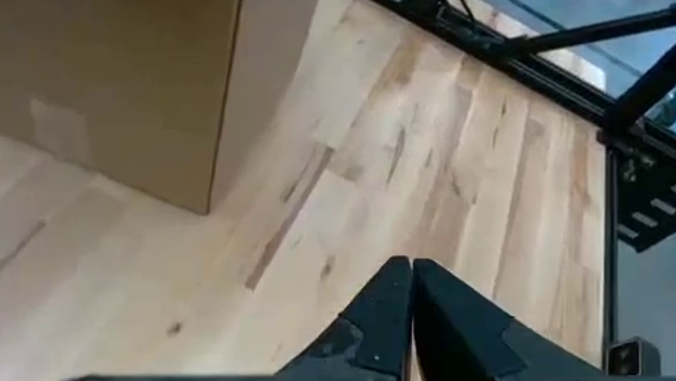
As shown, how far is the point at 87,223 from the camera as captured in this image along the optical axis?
418mm

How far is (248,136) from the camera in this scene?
45.5cm

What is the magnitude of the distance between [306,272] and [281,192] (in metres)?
0.09

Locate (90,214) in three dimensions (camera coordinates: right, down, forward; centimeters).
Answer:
(-21.1, 2.1, 42.4)

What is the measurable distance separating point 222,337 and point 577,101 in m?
0.66

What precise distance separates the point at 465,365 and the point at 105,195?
433 mm

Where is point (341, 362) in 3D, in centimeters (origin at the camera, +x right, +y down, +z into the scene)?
(0.1, 2.2, 6.1)

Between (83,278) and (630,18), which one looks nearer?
(83,278)

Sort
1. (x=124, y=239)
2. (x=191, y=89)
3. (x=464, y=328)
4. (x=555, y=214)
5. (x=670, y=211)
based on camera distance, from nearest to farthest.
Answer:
(x=464, y=328), (x=191, y=89), (x=124, y=239), (x=555, y=214), (x=670, y=211)

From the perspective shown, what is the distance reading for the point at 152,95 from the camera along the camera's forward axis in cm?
32.7

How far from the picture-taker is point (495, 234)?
0.56 meters

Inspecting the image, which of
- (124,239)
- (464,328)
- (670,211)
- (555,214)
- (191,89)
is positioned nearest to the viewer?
(464,328)

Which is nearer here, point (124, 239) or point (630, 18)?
point (124, 239)

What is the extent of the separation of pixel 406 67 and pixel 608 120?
0.36 m

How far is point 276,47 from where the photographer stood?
1.300 feet

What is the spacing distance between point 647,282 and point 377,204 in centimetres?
171.3

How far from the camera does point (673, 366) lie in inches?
60.88

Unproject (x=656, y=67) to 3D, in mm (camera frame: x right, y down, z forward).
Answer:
(471, -183, 673)

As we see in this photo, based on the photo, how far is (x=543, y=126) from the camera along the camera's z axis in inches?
27.99

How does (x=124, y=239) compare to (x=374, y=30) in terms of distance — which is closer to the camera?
(x=124, y=239)

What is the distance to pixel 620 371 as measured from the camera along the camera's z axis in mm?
466

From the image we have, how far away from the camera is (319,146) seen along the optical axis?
0.55 meters

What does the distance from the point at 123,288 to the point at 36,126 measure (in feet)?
0.49
